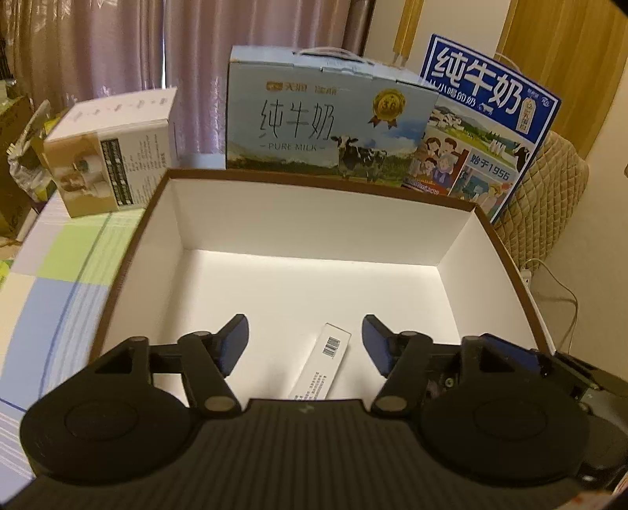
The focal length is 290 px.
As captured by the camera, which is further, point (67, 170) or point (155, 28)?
point (155, 28)

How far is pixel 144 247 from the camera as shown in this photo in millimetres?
213

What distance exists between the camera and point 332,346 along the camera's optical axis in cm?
24.5

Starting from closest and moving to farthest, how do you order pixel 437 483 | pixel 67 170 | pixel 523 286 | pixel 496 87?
pixel 437 483
pixel 523 286
pixel 67 170
pixel 496 87

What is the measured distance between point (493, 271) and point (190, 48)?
1298mm

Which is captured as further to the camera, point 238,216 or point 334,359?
point 238,216

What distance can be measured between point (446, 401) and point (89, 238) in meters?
0.422

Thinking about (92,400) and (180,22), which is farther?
(180,22)

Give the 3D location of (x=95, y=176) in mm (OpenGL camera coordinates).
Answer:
(-276, 96, -302)

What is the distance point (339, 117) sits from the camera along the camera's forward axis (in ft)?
1.110

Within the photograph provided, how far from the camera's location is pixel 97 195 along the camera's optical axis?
0.323 m

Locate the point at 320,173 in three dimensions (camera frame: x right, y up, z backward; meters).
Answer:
(0.020, 0.105, -0.400)

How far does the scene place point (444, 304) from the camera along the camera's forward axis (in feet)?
1.118

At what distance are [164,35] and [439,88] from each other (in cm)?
111.6

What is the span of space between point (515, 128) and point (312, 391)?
17.94 inches

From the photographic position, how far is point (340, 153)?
1.253 ft

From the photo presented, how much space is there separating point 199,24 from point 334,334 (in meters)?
1.263

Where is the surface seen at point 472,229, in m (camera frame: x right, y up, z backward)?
(0.195, 0.024, -0.306)

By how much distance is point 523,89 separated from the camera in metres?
0.296

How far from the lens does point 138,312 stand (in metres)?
0.200

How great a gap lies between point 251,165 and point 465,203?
0.882ft

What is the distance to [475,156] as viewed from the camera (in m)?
0.406

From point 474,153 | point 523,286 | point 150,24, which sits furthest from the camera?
point 150,24
